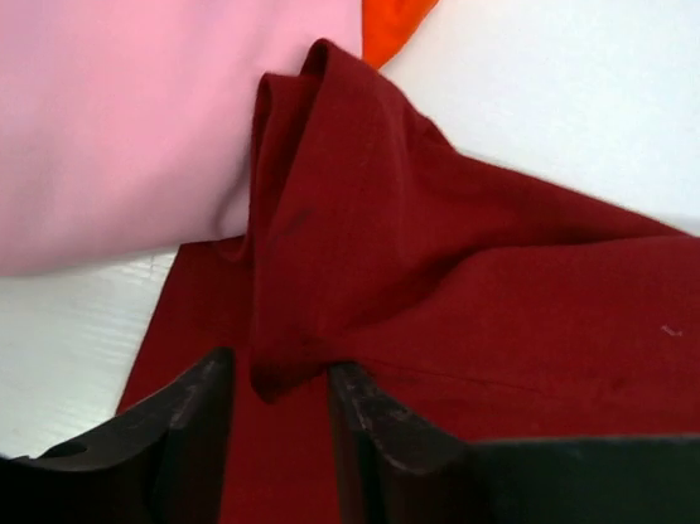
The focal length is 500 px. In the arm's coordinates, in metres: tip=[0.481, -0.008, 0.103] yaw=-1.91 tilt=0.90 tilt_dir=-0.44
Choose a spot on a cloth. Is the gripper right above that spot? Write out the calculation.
Cloth: at (513, 305)
Spot straight below the gripper: (278, 354)
Gap right in the picture ≈ 0.108 m
Gap up in the picture ≈ 0.015 m
Picture right, in the arm's axes = (cos(yaw), sin(yaw)) = (cos(-1.91), sin(-1.91)) = (-0.333, -0.943)
Picture up, in the arm's axes = (-sin(yaw), cos(yaw)) = (0.943, -0.333)
Move = gap right × picture right + gap up × picture up = 0.108 × (-0.333, -0.943) + 0.015 × (0.943, -0.333) = (-0.022, -0.107) m
Target = tip + move = (0.481, -0.008) + (-0.022, -0.107) = (0.459, -0.115) m
Distance to move = √((-0.022)² + (-0.107)²) = 0.109 m
Lined up (within 0.02 m)? 0.109 ≥ 0.02, so no
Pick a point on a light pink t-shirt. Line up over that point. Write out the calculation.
Light pink t-shirt: at (73, 126)
Spot straight below the gripper: (278, 354)
Gap right in the picture ≈ -0.067 m
Gap up in the picture ≈ 0.076 m
Picture right, in the arm's axes = (cos(yaw), sin(yaw)) = (cos(-1.91), sin(-1.91)) = (-0.333, -0.943)
Picture up, in the arm's axes = (-sin(yaw), cos(yaw)) = (0.943, -0.333)
Move = gap right × picture right + gap up × picture up = -0.067 × (-0.333, -0.943) + 0.076 × (0.943, -0.333) = (0.094, 0.038) m
Target = tip + move = (0.481, -0.008) + (0.094, 0.038) = (0.575, 0.030) m
Distance to move = √(0.094² + 0.038²) = 0.101 m
Lined up to begin with (within 0.02 m)? 0.101 ≥ 0.02, so no
